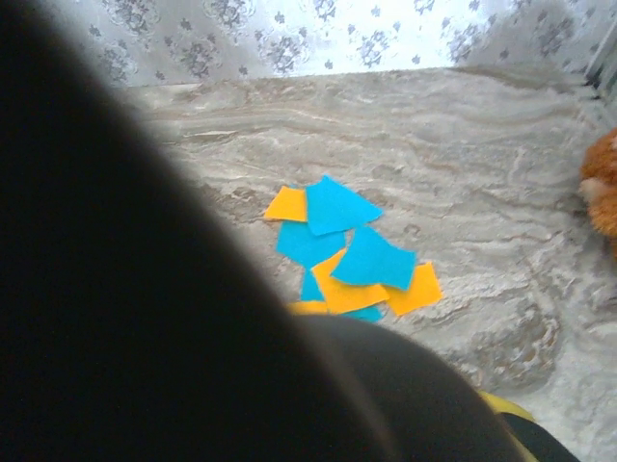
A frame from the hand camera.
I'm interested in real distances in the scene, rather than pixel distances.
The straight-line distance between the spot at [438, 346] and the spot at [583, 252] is 16.5 centimeters.
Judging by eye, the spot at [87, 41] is 47.7 centimeters from the camera.
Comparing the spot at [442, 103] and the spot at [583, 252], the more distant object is the spot at [442, 103].
